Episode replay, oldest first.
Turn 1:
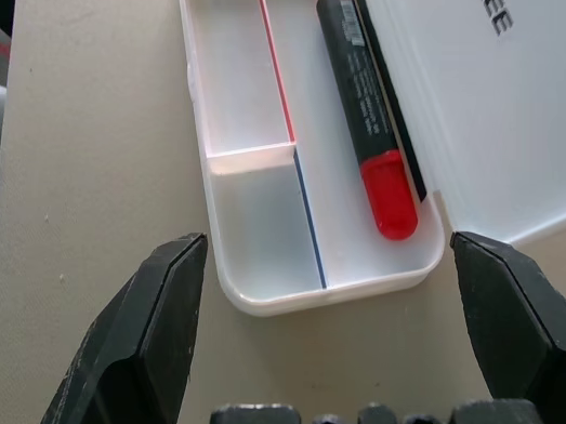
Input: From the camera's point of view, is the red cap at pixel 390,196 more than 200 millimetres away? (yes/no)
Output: No
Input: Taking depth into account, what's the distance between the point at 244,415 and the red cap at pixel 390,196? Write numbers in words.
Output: One hundred twenty-four millimetres
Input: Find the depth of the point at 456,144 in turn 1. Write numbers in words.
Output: One hundred sixty millimetres
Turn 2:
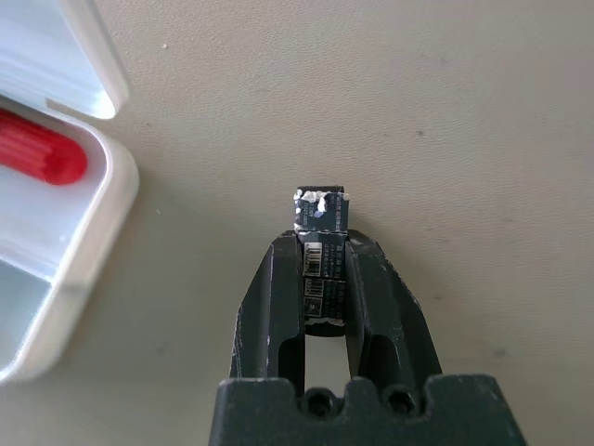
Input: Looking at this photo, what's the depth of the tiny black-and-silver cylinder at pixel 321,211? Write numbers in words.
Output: One hundred twelve millimetres
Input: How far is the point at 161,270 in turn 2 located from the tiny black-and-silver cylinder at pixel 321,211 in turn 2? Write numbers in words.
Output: Sixty millimetres
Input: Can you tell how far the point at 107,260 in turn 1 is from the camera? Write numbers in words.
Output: One hundred seventy-one millimetres
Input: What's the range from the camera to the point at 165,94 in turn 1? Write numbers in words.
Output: Two hundred two millimetres
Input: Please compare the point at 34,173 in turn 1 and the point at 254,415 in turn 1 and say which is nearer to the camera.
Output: The point at 254,415 in turn 1
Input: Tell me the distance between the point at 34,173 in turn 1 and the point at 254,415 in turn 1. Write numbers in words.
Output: One hundred sixty-seven millimetres
